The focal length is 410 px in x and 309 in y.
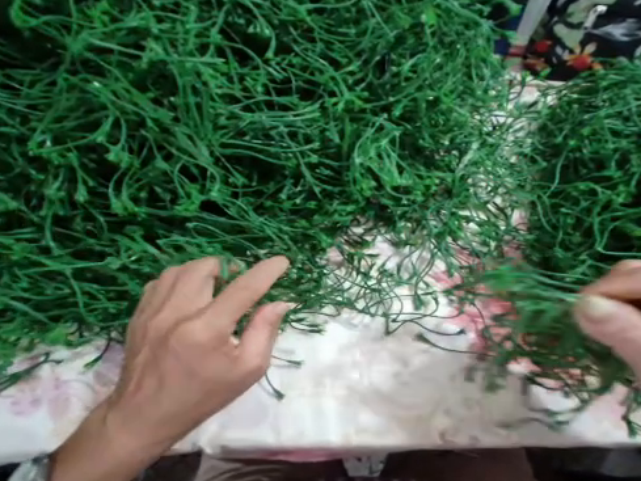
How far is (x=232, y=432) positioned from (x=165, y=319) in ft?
0.437

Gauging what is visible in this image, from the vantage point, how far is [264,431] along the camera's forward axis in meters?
0.275

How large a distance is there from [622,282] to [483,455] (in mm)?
363

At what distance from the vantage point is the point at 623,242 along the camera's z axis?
26.9cm

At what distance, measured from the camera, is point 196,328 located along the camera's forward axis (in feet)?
0.691

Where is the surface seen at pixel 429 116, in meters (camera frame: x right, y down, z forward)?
(0.087, -0.126, 0.324)

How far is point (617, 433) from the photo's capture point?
251 millimetres

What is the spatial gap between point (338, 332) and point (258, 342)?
0.102m

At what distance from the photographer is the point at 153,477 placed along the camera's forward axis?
0.924 metres

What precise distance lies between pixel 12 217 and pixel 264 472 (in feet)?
1.289

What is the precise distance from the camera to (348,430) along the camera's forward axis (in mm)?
271

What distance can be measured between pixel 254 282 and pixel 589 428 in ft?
0.866

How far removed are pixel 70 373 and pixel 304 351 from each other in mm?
172

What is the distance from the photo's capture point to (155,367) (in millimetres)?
211

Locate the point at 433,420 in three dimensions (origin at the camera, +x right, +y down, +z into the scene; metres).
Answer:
(0.079, 0.168, 0.270)

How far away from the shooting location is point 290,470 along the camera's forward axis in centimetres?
41.0

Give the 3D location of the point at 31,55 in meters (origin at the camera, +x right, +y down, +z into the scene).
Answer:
(-0.197, -0.167, 0.325)

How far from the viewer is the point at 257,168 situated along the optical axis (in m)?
0.351
